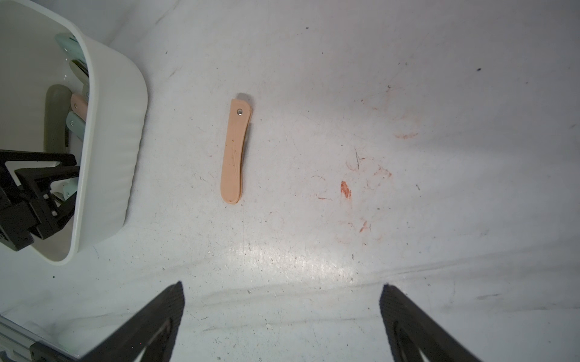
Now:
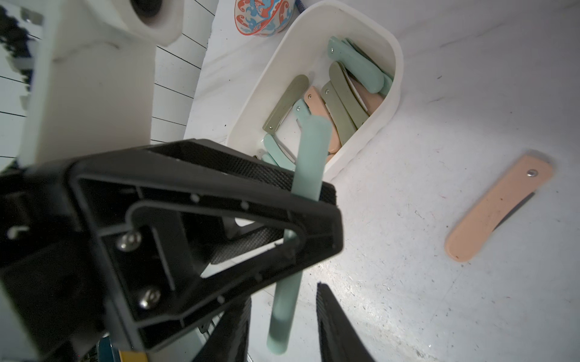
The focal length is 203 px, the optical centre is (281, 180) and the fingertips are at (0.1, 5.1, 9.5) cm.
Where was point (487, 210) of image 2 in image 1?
[229, 153]
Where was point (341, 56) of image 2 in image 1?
[73, 54]
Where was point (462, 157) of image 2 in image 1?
[207, 117]
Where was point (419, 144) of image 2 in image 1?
[178, 118]
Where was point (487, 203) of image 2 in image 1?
[227, 148]
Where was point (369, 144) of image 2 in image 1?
[145, 134]
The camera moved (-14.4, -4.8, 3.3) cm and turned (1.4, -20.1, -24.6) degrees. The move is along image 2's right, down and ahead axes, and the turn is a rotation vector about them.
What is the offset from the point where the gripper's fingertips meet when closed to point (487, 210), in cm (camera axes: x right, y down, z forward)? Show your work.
Match in image 1: (229, 153)
Lens distortion: small
With the camera's turn undone = (229, 153) rotated by (-1.4, 20.1, 24.6) degrees = (314, 155)
Shift in x = 314 - 487 = -173 px
Pixels from centre = 314 - 281 = 33 px
Depth = (focal length * move right - pixels from centre * move ahead) / shift = (203 * (-14.4) - 33 * 3.3) / (-173) = (-2923.2 - 108.9) / (-173) = -3032.1 / (-173) = 17.5 cm
Right of the camera ~ 17.8 cm
Down from the camera ~ 2.3 cm
Offset = (right, down, depth) - fingertips = (17.8, 2.3, 17.5) - (0.1, 5.1, 9.5) = (17.7, -2.8, 8.0) cm
Between the fingers? no
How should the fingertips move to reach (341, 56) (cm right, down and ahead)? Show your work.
Match in image 1: (73, 54)
Lens distortion: small
With the camera's turn undone = (73, 54) rotated by (-1.4, 20.1, 24.6) degrees = (234, 37)
Shift in x = 234 - 341 = -107 px
Pixels from centre = 234 - 281 = -47 px
Depth = (focal length * move right - pixels from centre * move ahead) / shift = (203 * (-14.4) - (-47) * 3.3) / (-107) = (-2923.2 - (-155.1)) / (-107) = -2768.1 / (-107) = 25.9 cm
Right of the camera ~ 7.6 cm
Down from the camera ~ -14.9 cm
Offset = (right, down, depth) - fingertips = (7.6, -14.9, 25.9) - (0.1, 5.1, 9.5) = (7.5, -20.0, 16.4) cm
Between the fingers? no
